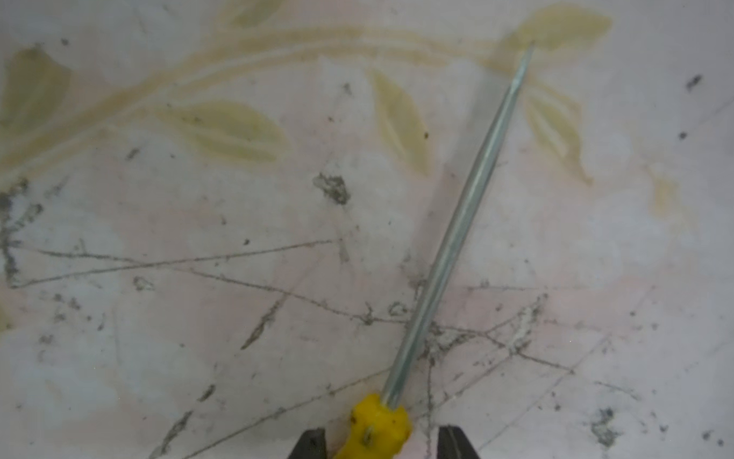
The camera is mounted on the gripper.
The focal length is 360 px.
Seen from the camera, the screwdriver @ (x=422, y=310) lies at a depth of 4.0 inches.
The real-world distance between the spot at (x=403, y=13) and the screwdriver @ (x=422, y=310) is approximately 2.9 inches.
Judging by eye, the spot at (x=576, y=182) is 4.0 inches from the camera.
